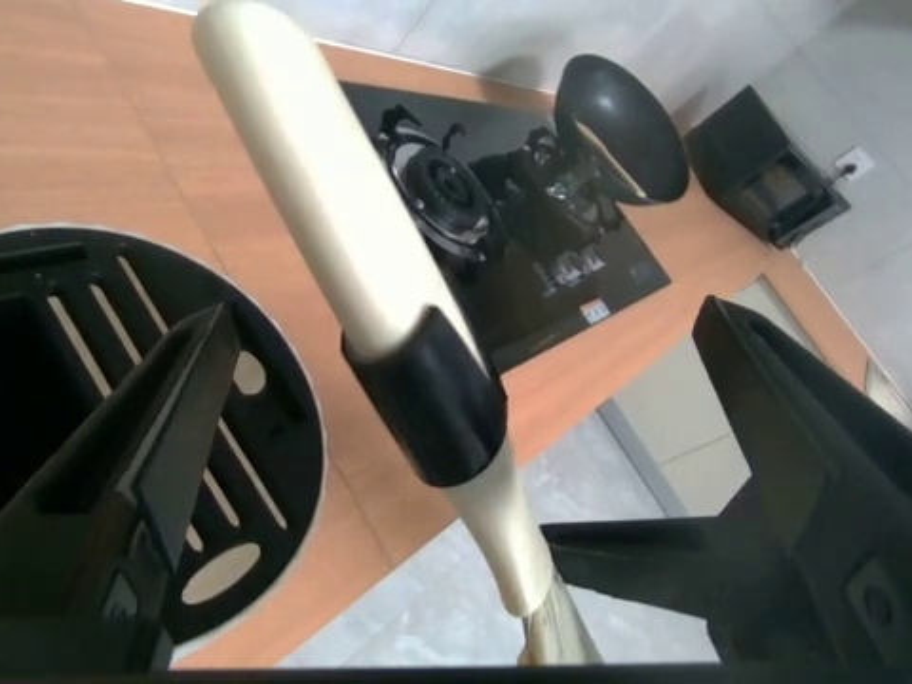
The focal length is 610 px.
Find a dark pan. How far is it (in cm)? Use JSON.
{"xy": [626, 124], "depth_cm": 120.4}
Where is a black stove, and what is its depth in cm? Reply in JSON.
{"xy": [464, 190], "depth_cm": 74.9}
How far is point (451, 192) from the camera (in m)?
0.72
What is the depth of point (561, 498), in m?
2.13
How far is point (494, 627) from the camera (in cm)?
174.3
